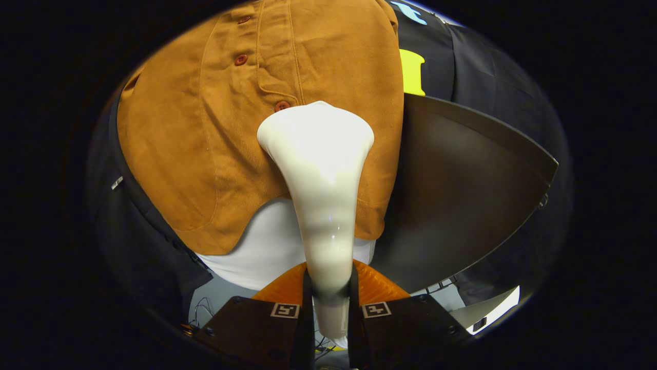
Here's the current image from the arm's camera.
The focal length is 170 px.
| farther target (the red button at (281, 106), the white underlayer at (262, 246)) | the white underlayer |
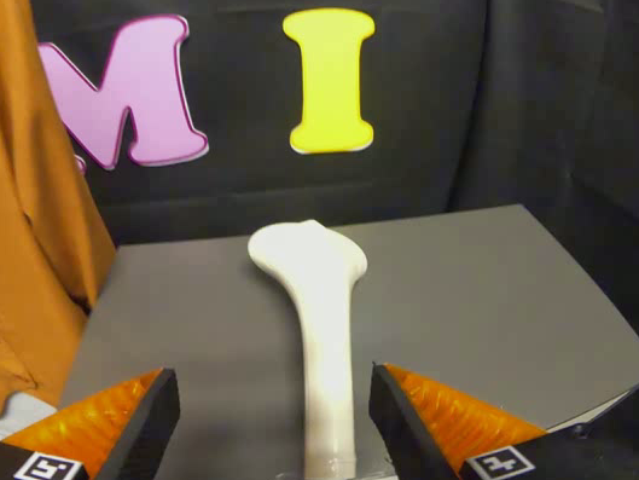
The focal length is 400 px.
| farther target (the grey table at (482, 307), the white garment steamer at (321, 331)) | the grey table |
